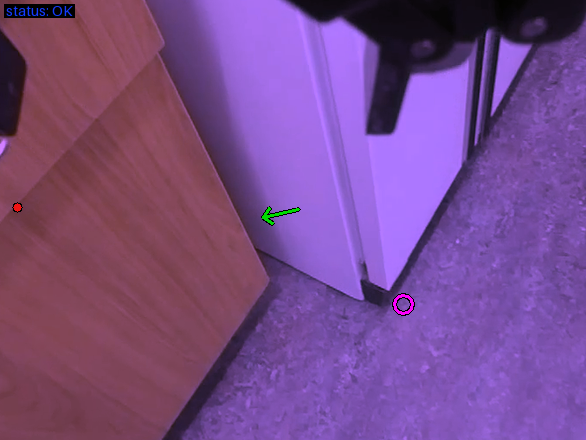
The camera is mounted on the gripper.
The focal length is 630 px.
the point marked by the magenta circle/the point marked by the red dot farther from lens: the point marked by the magenta circle
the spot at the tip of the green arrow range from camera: 109.0cm
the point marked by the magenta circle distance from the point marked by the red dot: 78.9cm
